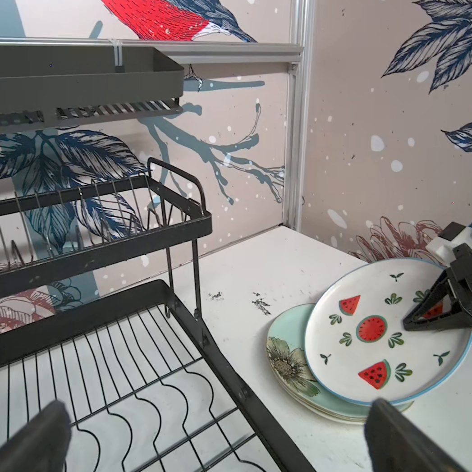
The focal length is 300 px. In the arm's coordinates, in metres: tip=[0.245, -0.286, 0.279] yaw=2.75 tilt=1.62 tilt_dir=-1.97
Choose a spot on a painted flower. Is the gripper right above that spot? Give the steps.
Painted flower: at (290, 366)
Going straight down, the gripper lands: below the picture
Gap right in the picture ≈ 0.100 m
Gap up in the picture ≈ 0.251 m
Picture right, in the arm's axes = (cos(yaw), sin(yaw)) = (cos(2.75), sin(2.75)) = (-0.924, 0.382)
Picture up, in the arm's axes = (-sin(yaw), cos(yaw)) = (-0.382, -0.924)
Move = gap right · picture right + gap up · picture up = 0.100 · (-0.924, 0.382) + 0.251 · (-0.382, -0.924) = (-0.188, -0.194) m
New position = tip + move = (0.245, -0.286) + (-0.188, -0.194) = (0.057, -0.480) m
Length of the move = √((-0.188)² + (-0.194)²) = 0.270 m
Lined up (within 0.02 m)? 0.270 ≥ 0.02, so no
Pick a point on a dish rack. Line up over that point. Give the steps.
Dish rack: at (178, 439)
Going straight down, the gripper lands: below the picture
Gap right in the picture ≈ -0.048 m
Gap up in the picture ≈ 0.168 m
Picture right, in the arm's axes = (cos(yaw), sin(yaw)) = (cos(2.75), sin(2.75)) = (-0.924, 0.382)
Picture up, in the arm's axes = (-sin(yaw), cos(yaw)) = (-0.382, -0.924)
Move = gap right · picture right + gap up · picture up = -0.048 · (-0.924, 0.382) + 0.168 · (-0.382, -0.924) = (-0.020, -0.174) m
New position = tip + move = (0.245, -0.286) + (-0.020, -0.174) = (0.225, -0.460) m
Length of the move = √((-0.020)² + (-0.174)²) = 0.175 m
Lined up already (within 0.02 m)? 0.175 ≥ 0.02, so no
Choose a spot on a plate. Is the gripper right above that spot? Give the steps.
Plate: at (371, 360)
Going straight down, the gripper lands: below the picture
Gap right in the picture ≈ 0.191 m
Gap up in the picture ≈ 0.217 m
Picture right, in the arm's axes = (cos(yaw), sin(yaw)) = (cos(2.75), sin(2.75)) = (-0.924, 0.382)
Picture up, in the arm's axes = (-sin(yaw), cos(yaw)) = (-0.382, -0.924)
Move = gap right · picture right + gap up · picture up = 0.191 · (-0.924, 0.382) + 0.217 · (-0.382, -0.924) = (-0.259, -0.128) m
New position = tip + move = (0.245, -0.286) + (-0.259, -0.128) = (-0.014, -0.414) m
Length of the move = √((-0.259)² + (-0.128)²) = 0.289 m
Lined up (within 0.02 m)? 0.289 ≥ 0.02, so no
